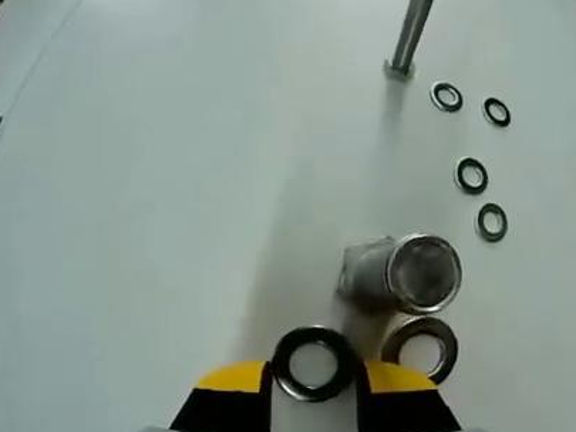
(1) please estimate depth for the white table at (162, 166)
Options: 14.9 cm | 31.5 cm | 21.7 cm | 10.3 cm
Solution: 14.9 cm
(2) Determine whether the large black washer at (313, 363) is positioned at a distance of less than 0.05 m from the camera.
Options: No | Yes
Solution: No
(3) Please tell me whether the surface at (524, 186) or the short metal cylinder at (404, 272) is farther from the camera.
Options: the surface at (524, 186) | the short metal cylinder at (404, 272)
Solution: the surface at (524, 186)
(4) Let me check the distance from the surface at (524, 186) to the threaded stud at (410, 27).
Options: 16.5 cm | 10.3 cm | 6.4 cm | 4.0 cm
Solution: 10.3 cm
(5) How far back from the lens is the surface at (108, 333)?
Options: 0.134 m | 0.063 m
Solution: 0.134 m
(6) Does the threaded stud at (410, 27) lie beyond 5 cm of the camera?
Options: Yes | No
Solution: Yes
